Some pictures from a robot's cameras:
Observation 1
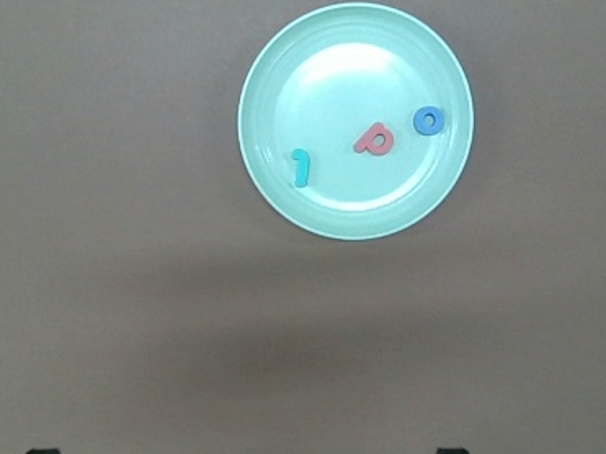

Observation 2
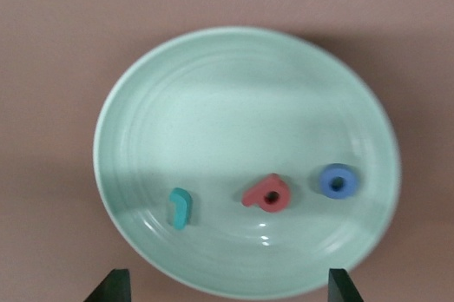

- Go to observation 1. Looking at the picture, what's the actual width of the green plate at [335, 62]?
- 7.8 inches
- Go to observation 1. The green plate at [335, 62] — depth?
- 21.3 inches
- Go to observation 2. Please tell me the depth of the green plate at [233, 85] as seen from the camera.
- 8.3 inches
